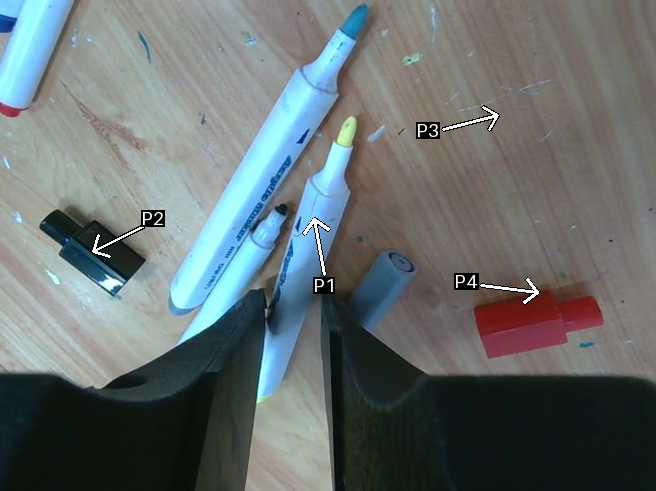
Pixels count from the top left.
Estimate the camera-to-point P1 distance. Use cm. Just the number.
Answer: 12.7
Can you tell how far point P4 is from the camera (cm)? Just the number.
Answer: 13.7
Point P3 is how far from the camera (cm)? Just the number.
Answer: 11.4
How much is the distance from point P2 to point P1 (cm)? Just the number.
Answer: 7.5
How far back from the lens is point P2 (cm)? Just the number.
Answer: 14.1
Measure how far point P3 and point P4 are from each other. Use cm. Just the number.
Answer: 5.7
